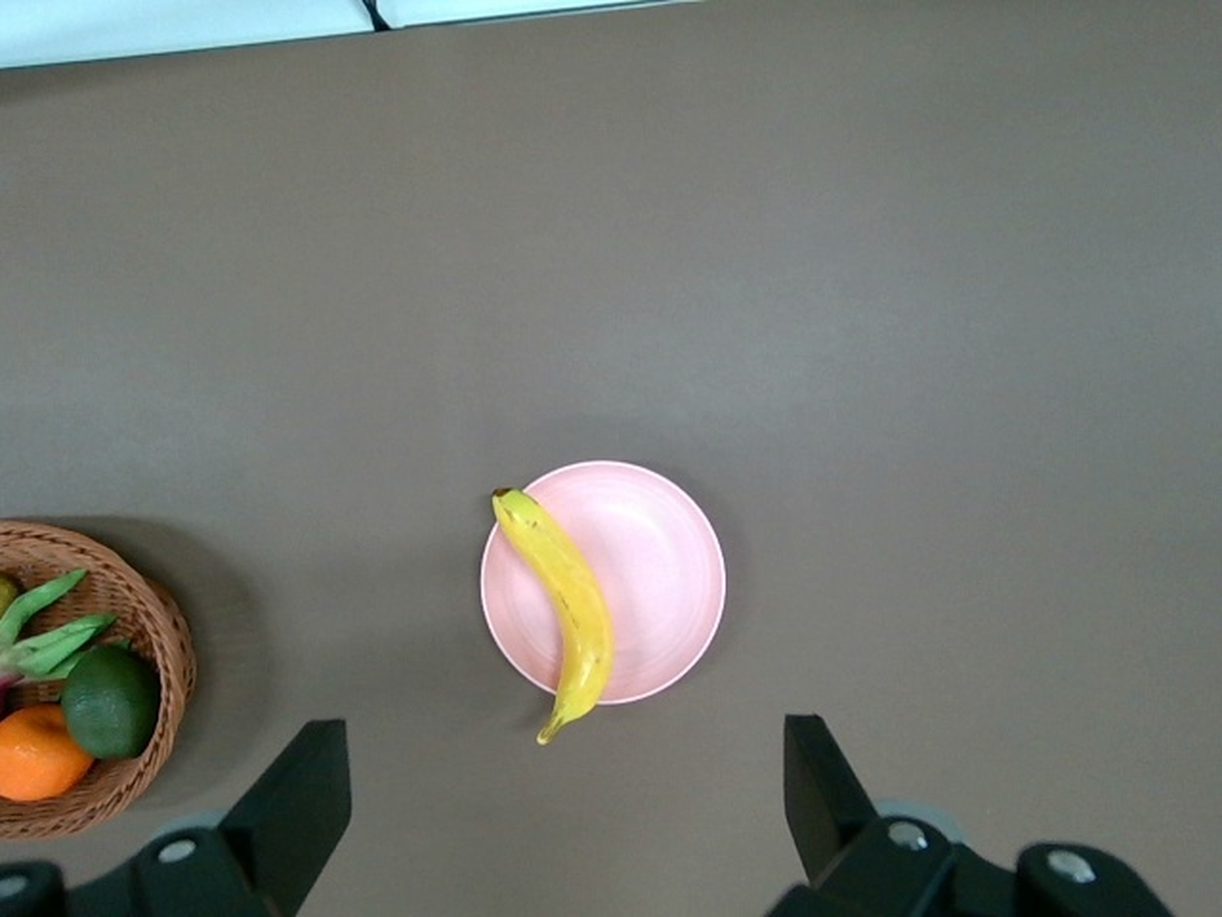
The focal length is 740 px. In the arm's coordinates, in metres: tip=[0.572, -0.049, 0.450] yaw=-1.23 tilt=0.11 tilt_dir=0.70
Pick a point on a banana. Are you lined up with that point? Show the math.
Banana: at (537, 535)
Going straight down, the gripper lands at: (619, 526)
Offset right in the picture ≈ -0.061 m
Offset up in the picture ≈ -0.002 m
Picture right, in the arm's axes = (cos(yaw), sin(yaw)) = (cos(-1.23), sin(-1.23)) = (0.334, -0.942)
Picture up, in the arm's axes = (-sin(yaw), cos(yaw)) = (0.942, 0.334)
Move = offset right · picture right + offset up · picture up = -0.061 · (0.334, -0.942) + (-0.002) · (0.942, 0.334) = (-0.022, 0.057) m
New position = tip + move = (0.572, -0.049) + (-0.022, 0.057) = (0.550, 0.008) m
Length of the move = √((-0.022)² + 0.057²) = 0.061 m
Lined up (within 0.02 m)? 0.061 ≥ 0.02, so no
